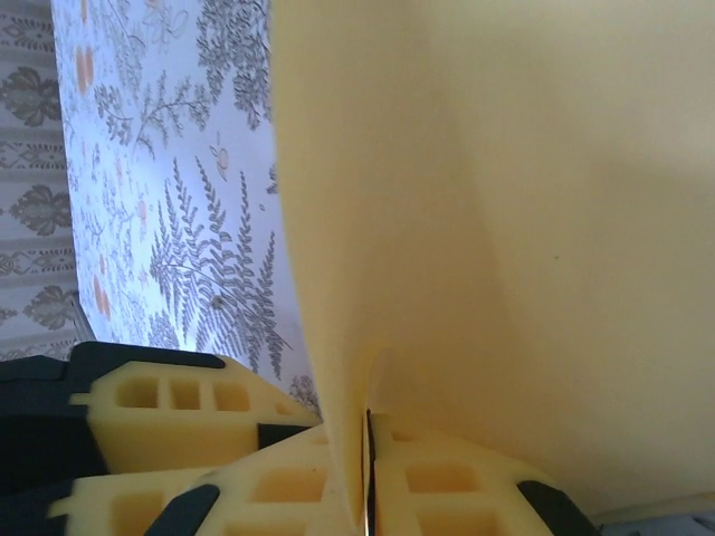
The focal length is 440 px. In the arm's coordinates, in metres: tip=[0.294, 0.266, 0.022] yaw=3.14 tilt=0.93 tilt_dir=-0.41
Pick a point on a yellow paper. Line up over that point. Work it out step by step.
Yellow paper: pixel (497, 164)
Going straight down, the gripper lands at: (384, 426)
Offset right in the picture ≈ 0.028 m
Offset up in the picture ≈ 0.054 m
Picture right, in the arm's axes = (cos(yaw), sin(yaw)) = (cos(3.14), sin(3.14)) = (-1.000, 0.002)
Picture up, in the arm's axes = (-sin(yaw), cos(yaw)) = (-0.002, -1.000)
Move = offset right * picture right + offset up * picture up = 0.028 * (-1.000, 0.002) + 0.054 * (-0.002, -1.000) = (-0.028, -0.054) m
Target = tip + move = (0.294, 0.266) + (-0.028, -0.054) = (0.266, 0.212) m
Length of the move = sqrt((-0.028)^2 + (-0.054)^2) = 0.061 m
Lined up before the move (within 0.02 m)? 0.061 >= 0.02, so no
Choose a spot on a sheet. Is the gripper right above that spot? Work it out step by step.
Sheet: pixel (184, 268)
Going straight down, the gripper lands at: (384, 426)
Offset right in the picture ≈ -0.148 m
Offset up in the picture ≈ 0.024 m
Picture right, in the arm's axes = (cos(yaw), sin(yaw)) = (cos(3.14), sin(3.14)) = (-1.000, 0.002)
Picture up, in the arm's axes = (-sin(yaw), cos(yaw)) = (-0.002, -1.000)
Move = offset right * picture right + offset up * picture up = -0.148 * (-1.000, 0.002) + 0.024 * (-0.002, -1.000) = (0.148, -0.024) m
Target = tip + move = (0.294, 0.266) + (0.148, -0.024) = (0.442, 0.242) m
Length of the move = sqrt(0.148^2 + (-0.024)^2) = 0.150 m
Lined up (within 0.02 m)? 0.150 >= 0.02, so no
